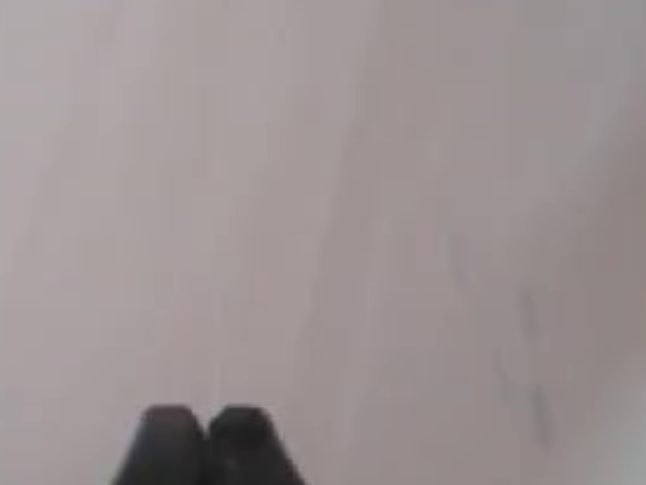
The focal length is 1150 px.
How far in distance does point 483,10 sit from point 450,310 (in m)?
0.155

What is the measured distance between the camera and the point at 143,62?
617 mm

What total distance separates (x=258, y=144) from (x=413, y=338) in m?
0.130

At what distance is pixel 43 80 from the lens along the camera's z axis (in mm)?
621

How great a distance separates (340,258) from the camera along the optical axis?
612 millimetres

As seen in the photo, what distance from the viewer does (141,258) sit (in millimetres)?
620

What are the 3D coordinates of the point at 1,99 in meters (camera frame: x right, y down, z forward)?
(-0.179, -0.079, 0.623)

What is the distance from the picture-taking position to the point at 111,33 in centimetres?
61.7

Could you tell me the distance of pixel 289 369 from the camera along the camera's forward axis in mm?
615

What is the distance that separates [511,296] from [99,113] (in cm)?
23.8

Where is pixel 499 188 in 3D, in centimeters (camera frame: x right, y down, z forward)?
(9.0, -2.8, 60.4)

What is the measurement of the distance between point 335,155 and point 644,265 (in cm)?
16.2

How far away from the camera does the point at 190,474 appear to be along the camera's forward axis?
0.100 m

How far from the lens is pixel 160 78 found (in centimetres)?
61.6

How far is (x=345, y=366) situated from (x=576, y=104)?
178 mm

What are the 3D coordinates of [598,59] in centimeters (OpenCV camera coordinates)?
(13.7, -9.2, 59.8)

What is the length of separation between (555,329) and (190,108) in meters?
0.220

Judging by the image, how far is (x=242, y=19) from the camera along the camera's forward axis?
24.07 inches
